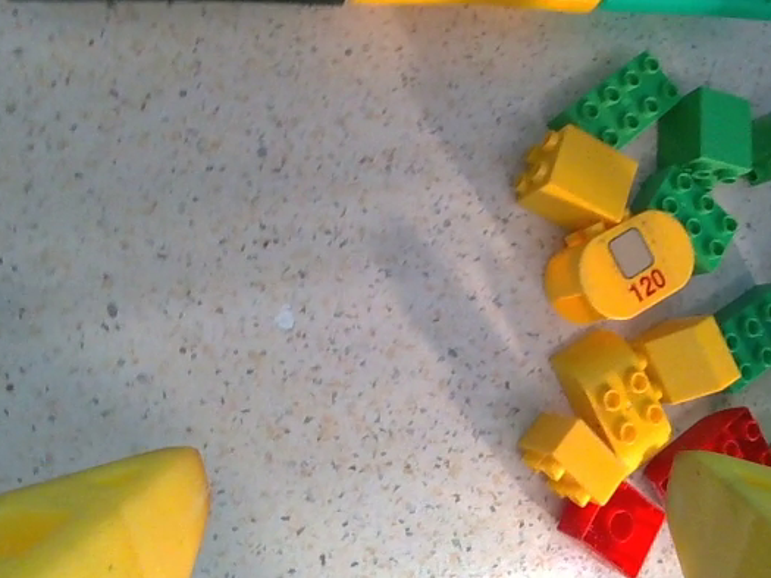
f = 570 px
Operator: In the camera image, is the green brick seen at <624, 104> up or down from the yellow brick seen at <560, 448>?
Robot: Up.
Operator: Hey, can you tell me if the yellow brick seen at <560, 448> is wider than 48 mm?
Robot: Nope.
